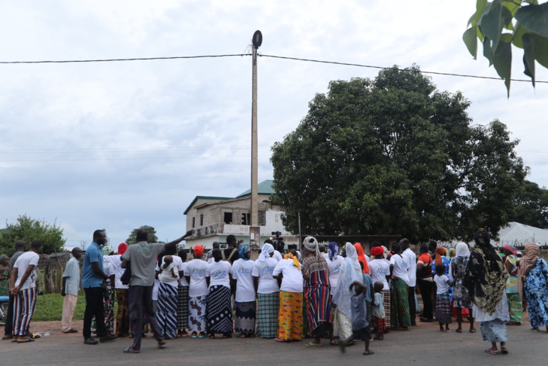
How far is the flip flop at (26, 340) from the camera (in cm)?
864.5
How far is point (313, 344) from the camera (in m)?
8.219
